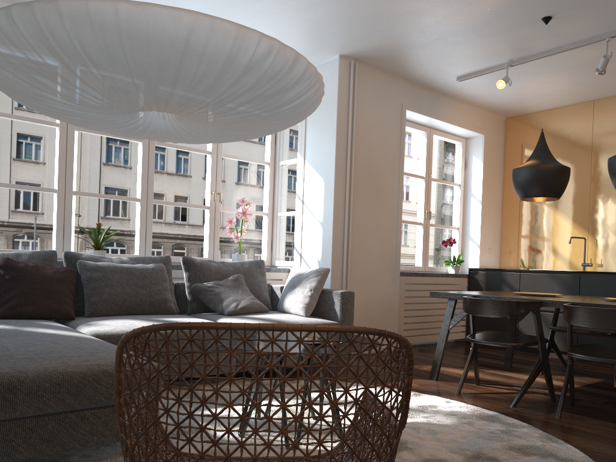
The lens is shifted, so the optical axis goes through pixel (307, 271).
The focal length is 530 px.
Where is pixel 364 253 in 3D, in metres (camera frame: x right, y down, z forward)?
(0.55, -0.17, 5.18)

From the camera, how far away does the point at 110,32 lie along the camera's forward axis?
1.69 m

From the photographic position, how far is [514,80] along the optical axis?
17.6ft

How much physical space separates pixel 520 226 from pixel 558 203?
53cm

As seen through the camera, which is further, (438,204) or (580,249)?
(438,204)

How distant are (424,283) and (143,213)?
9.78 ft

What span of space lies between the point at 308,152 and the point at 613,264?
3472mm

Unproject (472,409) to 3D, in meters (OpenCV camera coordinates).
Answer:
(0.99, 0.83, 3.21)

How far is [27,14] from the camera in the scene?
5.53ft

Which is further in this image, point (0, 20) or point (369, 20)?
point (369, 20)

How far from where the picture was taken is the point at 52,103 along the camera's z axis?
215 centimetres

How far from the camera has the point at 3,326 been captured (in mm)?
2916

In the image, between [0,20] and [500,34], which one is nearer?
[0,20]

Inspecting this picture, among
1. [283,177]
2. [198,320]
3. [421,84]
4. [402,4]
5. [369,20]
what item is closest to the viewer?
[198,320]

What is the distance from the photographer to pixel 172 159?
2080 inches

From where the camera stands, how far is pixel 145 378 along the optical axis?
1.12 meters

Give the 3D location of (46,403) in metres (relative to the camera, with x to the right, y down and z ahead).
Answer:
(-0.96, 0.49, 1.95)

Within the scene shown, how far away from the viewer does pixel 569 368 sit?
330cm

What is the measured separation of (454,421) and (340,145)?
2870mm

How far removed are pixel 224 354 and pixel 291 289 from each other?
1067 millimetres

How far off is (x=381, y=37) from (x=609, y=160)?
208 centimetres

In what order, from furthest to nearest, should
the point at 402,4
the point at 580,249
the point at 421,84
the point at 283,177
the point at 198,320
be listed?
the point at 283,177 → the point at 580,249 → the point at 421,84 → the point at 402,4 → the point at 198,320

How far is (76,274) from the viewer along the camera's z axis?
370cm
